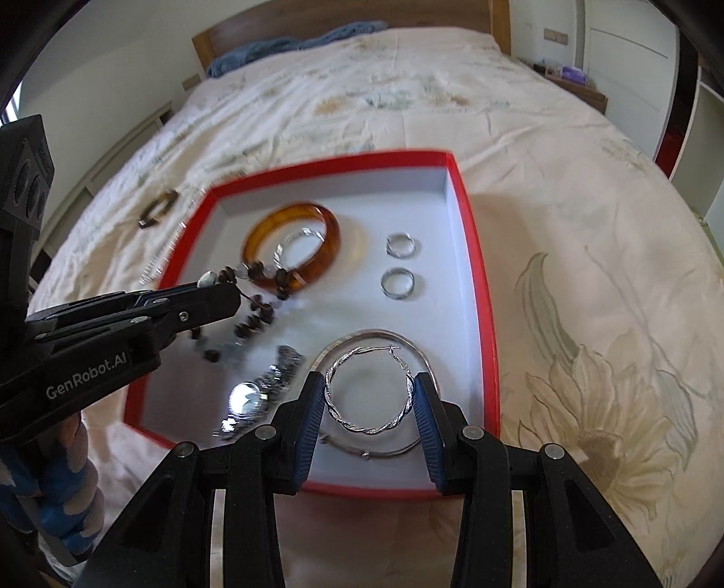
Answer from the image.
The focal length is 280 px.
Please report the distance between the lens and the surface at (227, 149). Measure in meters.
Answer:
I'd say 0.348 meters.
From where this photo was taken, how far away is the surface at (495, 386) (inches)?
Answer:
Around 3.9 inches.
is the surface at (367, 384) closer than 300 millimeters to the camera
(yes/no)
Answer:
yes
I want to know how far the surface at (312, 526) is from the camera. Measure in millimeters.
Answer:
The surface at (312, 526) sits about 104 millimeters away.
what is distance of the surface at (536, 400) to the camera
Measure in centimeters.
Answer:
Roughly 12.0 centimeters.
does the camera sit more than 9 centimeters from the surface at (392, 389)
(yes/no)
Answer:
yes
